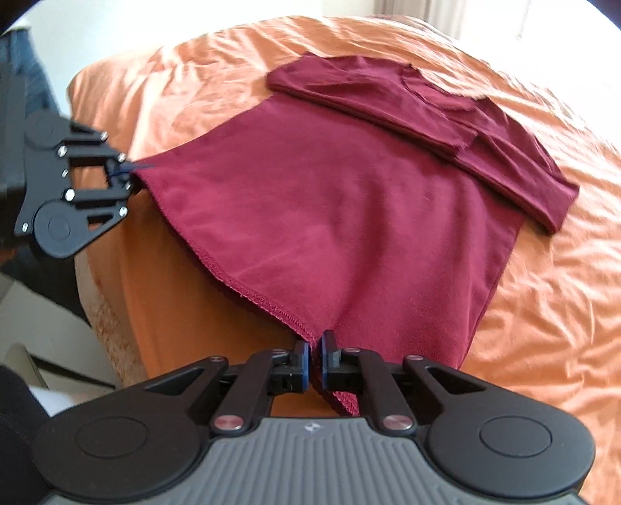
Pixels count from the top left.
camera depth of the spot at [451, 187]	289 mm.
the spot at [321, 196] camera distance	280 mm.
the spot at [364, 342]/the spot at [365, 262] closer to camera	The spot at [364, 342].
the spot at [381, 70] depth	429 mm.
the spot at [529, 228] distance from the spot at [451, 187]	118 mm.
